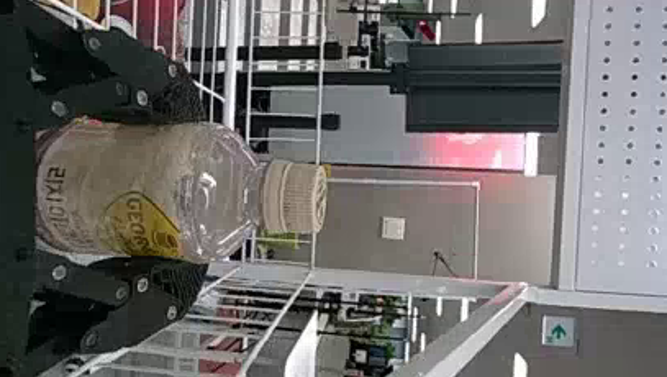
In this image, which is closer: the spot at pixel 543,349 or the spot at pixel 356,164?
spot at pixel 356,164
What depth does the camera see the spot at pixel 464,112 at (m)? Round it. Digits only.
1.3
please estimate depth for the spot at pixel 408,258
In m, please. Round it. Digits only.
2.0
How much farther from the viewer is the spot at pixel 443,207 than the spot at pixel 489,317 (m)? Round it. Digits only.
1.7
Along the viewing direction, how far away is the spot at pixel 430,287 (m)? Round it. Digits only.
0.4
